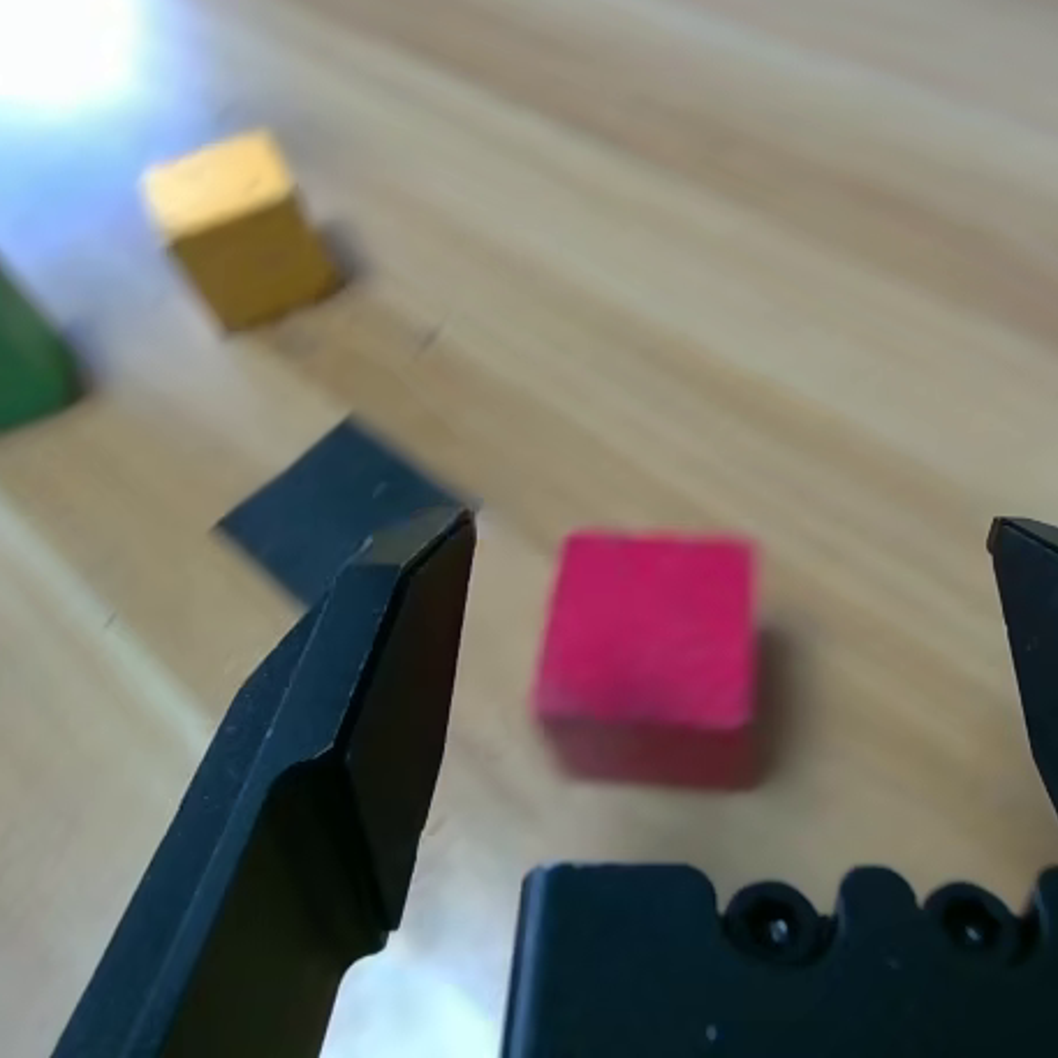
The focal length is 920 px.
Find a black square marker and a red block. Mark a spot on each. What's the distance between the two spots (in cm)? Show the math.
Black square marker: at (348, 489), depth ≈ 25.0 cm
Red block: at (647, 681), depth ≈ 16.3 cm
Offset across the image ≈ 9.0 cm
Depth offset = 25.0 − 16.3 = 8.7 cm
Distance = √(offset across the image² + depth offset²) = √(9.0² + 8.7²) = 12.5 cm
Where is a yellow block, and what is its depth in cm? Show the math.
Position in the image: (223, 202)
Edge pixels: (200, 152), (277, 315)
Span in the image = √((277 − 200)² + (315 − 152)²) = 180 px
Real span ≈ 5.6 cm
Depth = focal length × real span ÷ span in the image = 920 × 5.6 ÷ 180 = 28.6 cm
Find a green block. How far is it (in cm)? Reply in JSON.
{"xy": [3, 369], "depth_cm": 25.3}
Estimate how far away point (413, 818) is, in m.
0.096
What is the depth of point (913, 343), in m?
0.265
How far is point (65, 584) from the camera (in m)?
0.237
